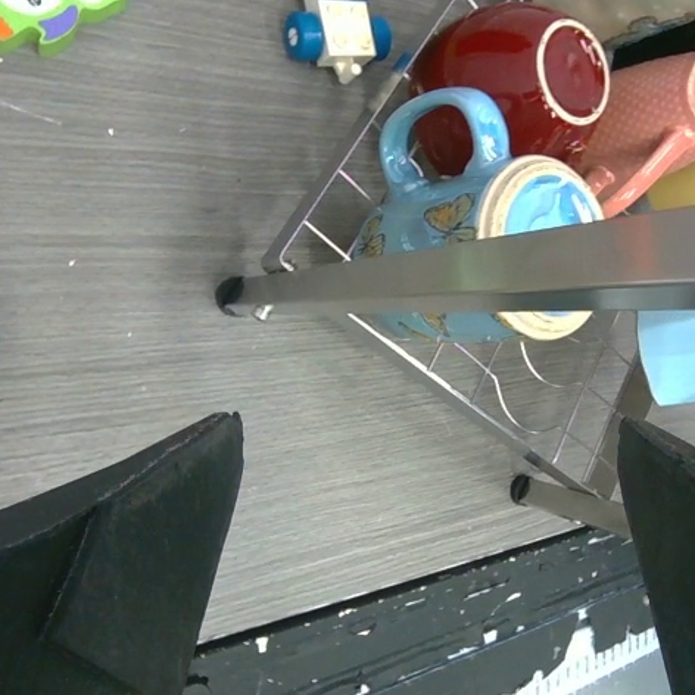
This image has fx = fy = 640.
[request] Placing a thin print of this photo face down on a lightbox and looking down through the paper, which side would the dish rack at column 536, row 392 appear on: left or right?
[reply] left
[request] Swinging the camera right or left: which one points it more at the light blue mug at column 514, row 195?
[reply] right
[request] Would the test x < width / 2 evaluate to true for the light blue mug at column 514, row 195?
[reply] no
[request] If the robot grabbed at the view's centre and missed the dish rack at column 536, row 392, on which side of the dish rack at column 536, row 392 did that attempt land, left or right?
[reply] left
